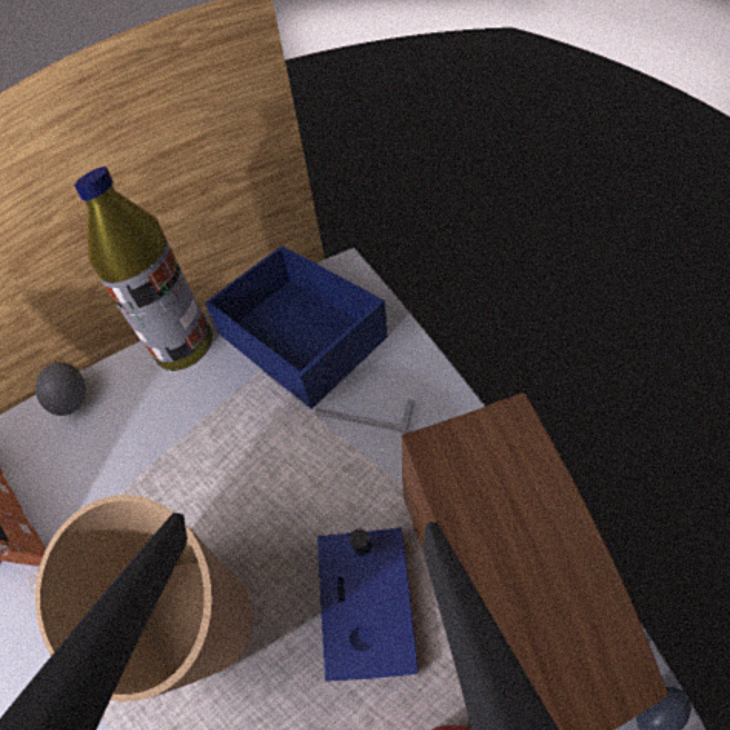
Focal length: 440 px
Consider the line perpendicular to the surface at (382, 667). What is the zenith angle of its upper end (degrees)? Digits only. 0
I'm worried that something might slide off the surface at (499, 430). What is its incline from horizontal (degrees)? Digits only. 0
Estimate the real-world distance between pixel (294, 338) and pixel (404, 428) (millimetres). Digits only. 145
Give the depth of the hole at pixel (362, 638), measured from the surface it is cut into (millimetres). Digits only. 5
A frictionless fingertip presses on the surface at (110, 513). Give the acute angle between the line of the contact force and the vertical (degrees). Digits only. 84
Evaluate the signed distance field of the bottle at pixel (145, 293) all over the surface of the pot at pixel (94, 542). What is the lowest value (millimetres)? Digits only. 180
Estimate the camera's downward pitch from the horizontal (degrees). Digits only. 53
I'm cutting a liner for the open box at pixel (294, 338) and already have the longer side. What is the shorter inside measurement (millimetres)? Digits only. 95
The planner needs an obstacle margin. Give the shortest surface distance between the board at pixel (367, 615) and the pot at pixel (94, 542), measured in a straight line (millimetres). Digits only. 50
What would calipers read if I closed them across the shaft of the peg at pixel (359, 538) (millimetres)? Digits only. 13
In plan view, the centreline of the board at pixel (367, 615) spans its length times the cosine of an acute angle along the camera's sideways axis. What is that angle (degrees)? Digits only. 85
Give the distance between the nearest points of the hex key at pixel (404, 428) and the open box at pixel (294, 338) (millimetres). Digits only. 5
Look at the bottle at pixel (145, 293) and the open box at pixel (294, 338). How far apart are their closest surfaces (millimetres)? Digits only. 9
